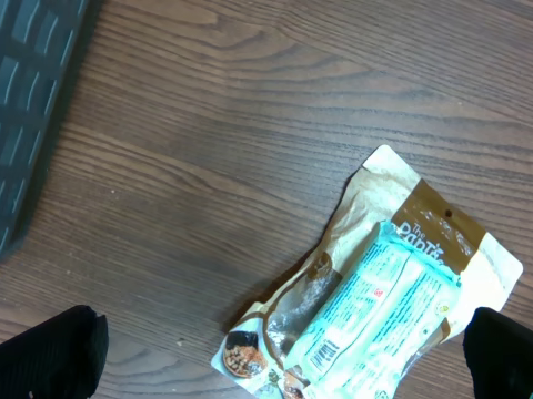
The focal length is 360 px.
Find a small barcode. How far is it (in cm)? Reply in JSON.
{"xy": [324, 355], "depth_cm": 25.6}
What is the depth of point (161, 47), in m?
0.292
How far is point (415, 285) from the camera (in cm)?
25.2
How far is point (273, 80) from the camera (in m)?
0.295
